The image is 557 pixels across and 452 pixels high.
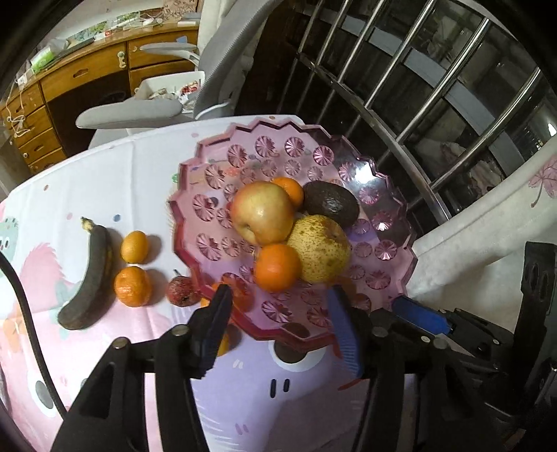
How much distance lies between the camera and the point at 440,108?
250mm

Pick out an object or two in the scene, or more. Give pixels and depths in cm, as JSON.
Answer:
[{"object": "bowl", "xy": [390, 275], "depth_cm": 21.4}, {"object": "pear", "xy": [320, 250], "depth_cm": 19.2}, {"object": "cartoon-print counter", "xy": [104, 174], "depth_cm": 23.2}]

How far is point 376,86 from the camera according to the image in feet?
1.114

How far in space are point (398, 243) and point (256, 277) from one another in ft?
0.585

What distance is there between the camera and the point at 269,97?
75.9cm

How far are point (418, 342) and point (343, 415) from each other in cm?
20.3

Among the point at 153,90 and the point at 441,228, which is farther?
the point at 153,90

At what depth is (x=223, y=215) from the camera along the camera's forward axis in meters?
0.225

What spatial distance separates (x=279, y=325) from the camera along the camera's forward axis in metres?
0.157

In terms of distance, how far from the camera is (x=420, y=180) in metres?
0.328

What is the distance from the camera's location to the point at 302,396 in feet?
0.606

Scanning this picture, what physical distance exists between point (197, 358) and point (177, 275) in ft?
0.557

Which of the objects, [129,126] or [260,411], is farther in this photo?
[129,126]

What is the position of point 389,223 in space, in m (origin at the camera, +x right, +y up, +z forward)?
(0.147, 0.016, 0.255)

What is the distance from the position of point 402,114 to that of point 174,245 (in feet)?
1.487

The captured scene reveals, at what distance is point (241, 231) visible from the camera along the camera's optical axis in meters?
0.217

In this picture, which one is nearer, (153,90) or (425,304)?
(425,304)

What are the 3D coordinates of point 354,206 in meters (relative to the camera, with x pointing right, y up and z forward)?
(0.091, 0.036, 0.242)
